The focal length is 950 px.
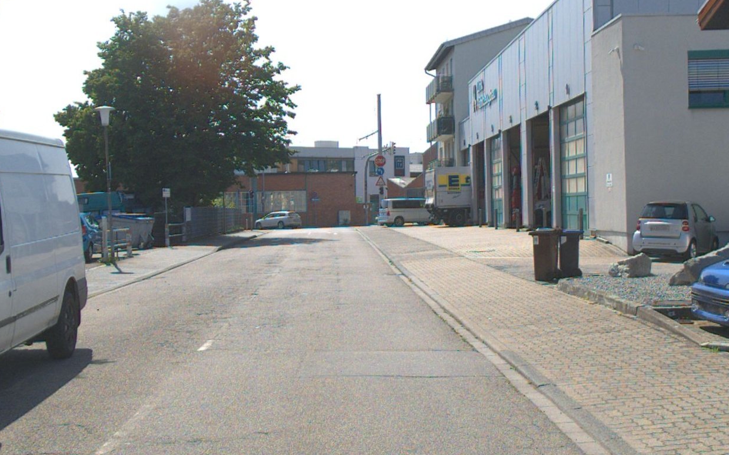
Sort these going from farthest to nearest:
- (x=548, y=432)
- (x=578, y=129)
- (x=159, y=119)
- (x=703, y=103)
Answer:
(x=159, y=119)
(x=578, y=129)
(x=703, y=103)
(x=548, y=432)

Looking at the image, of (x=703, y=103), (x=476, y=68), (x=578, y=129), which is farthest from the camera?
(x=476, y=68)

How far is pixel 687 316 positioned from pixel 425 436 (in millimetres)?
5981

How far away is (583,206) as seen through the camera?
31931 millimetres

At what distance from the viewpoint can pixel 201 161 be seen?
48624mm

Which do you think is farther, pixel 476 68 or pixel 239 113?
pixel 476 68

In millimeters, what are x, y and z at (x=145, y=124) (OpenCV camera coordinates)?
(-11060, -4961, 48002)

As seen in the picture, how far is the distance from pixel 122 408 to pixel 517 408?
3.11m

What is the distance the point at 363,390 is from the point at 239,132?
4203 centimetres

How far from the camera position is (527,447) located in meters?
6.21

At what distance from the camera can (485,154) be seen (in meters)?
53.9

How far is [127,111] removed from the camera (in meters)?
55.4

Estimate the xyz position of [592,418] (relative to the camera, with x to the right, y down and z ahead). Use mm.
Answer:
(1658, 1323, 6925)

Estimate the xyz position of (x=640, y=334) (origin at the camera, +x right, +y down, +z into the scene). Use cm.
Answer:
(308, 113, 1062)

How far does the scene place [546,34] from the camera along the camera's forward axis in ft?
124

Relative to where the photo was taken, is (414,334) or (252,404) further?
(414,334)

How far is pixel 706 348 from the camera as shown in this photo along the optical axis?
9.53 m

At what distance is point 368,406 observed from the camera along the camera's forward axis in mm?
7488

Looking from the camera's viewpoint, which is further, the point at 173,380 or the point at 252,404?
the point at 173,380

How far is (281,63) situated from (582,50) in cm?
2440

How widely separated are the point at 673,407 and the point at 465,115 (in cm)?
5574

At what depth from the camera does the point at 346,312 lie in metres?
14.3

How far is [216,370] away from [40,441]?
9.22 ft
